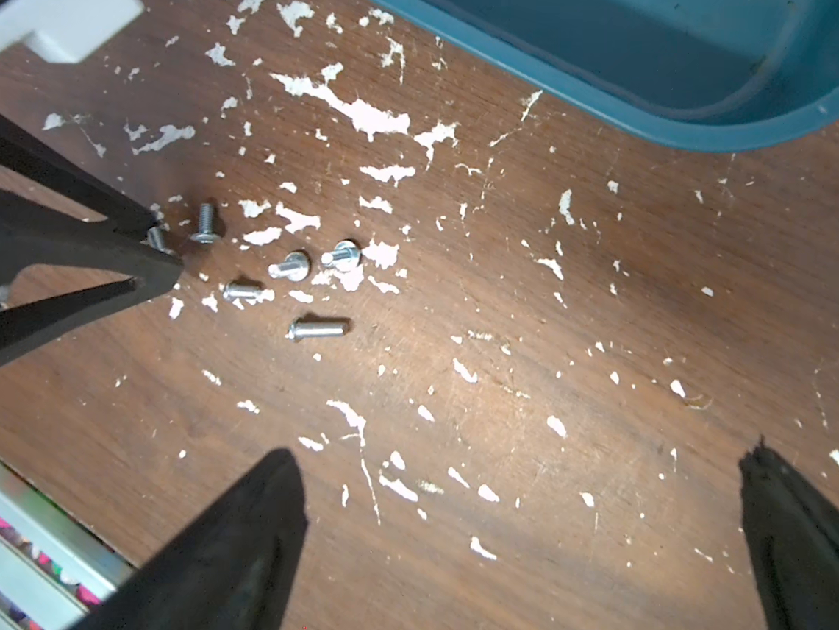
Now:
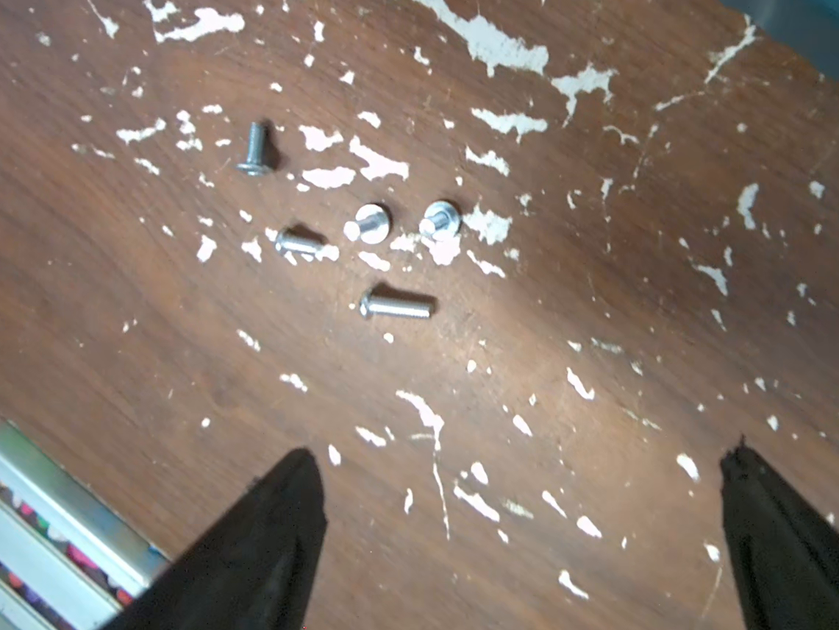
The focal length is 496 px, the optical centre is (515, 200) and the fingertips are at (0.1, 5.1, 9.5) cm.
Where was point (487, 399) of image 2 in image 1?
[396, 395]
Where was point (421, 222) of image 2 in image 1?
[333, 259]
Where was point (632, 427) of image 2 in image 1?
[510, 400]
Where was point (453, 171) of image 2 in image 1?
[352, 216]
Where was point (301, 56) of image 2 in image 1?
[236, 148]
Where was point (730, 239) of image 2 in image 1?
[558, 235]
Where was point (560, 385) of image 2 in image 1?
[450, 374]
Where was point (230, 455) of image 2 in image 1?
[203, 479]
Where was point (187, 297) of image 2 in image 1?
[163, 350]
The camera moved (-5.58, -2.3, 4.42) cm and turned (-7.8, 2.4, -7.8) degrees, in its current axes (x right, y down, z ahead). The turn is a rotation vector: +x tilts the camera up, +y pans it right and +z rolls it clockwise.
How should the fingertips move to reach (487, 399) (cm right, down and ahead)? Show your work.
Match in image 1: (396, 395)
Lens distortion: small
With the camera's turn undone = (396, 395) rotated by (7.8, -2.4, 7.8) degrees = (359, 304)
Disparity in x = 359 - 487 = -128 px
Pixels from centre = 359 - 515 = -156 px
Depth = (focal length × move right - pixels from centre × move ahead) / disparity = (496 × (-5.58) - (-156) × 4.42) / (-128) = (-2767.68 - (-689.52)) / (-128) = -2078.16 / (-128) = 16.2 cm
Right of the camera ≈ -0.9 cm
Down from the camera ≈ 6.1 cm
Offset = (right, down, depth) - fingertips = (-0.9, 6.1, 16.2) - (0.1, 5.1, 9.5) = (-1.0, 1.0, 6.7) cm
Between the fingers? no
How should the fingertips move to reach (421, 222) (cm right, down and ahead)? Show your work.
Match in image 1: (333, 259)
Lens distortion: small
With the camera's turn undone = (333, 259) rotated by (7.8, -2.4, 7.8) degrees = (308, 165)
Disparity in x = 308 - 421 = -113 px
Pixels from centre = 308 - 515 = -207 px
Depth = (focal length × move right - pixels from centre × move ahead) / disparity = (496 × (-5.58) - (-207) × 4.42) / (-113) = (-2767.68 - (-914.94)) / (-113) = -1852.74 / (-113) = 16.4 cm
Right of the camera = (x - centre x) × depth / focal length = (421 - 515) × 16.4 / 496 = -3.1 cm
Down from the camera = (y - centre y) × depth / focal length = (222 - 200) × 16.4 / 496 = 0.7 cm
Offset = (right, down, depth) - fingertips = (-3.1, 0.7, 16.4) - (0.1, 5.1, 9.5) = (-3.2, -4.4, 6.9) cm
Between the fingers? no
